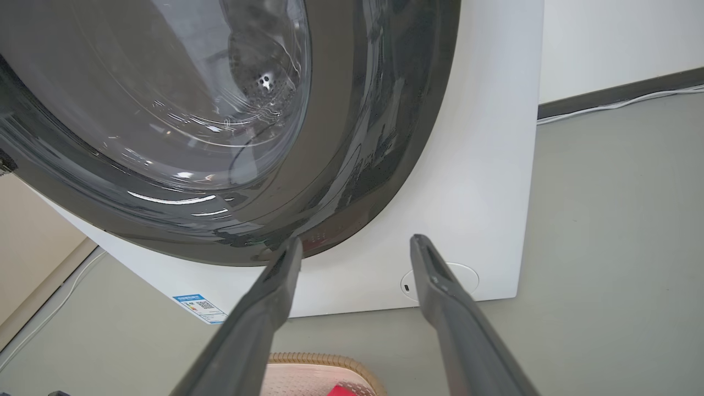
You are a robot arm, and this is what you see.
Is pixel 121,242 nearer to the camera than pixel 119,202, or the other way round?
[A] pixel 121,242
[B] pixel 119,202
Answer: B
Is pixel 329,378 nearer to the camera than pixel 486,112, or the other way round?
[A] pixel 486,112
[B] pixel 329,378
Answer: A
i need the depth for pixel 56,124
[A] 0.496m
[B] 0.142m
[C] 0.076m
[D] 0.265m
Answer: D
Is the gap between the camera and pixel 69,149 smaller than 0.43m?
[A] Yes
[B] No
Answer: A
How far is pixel 104,197 from where the picture was taken?
[A] 0.617m
[B] 0.297m
[C] 0.428m
Answer: B
how far is pixel 329,378 from pixel 121,242 in real life
[A] 0.353m
[B] 0.161m
[C] 0.073m
[D] 0.774m
Answer: A
How far is it from pixel 486,112 over to pixel 56,124?
[A] 0.415m
[B] 0.884m
Answer: A
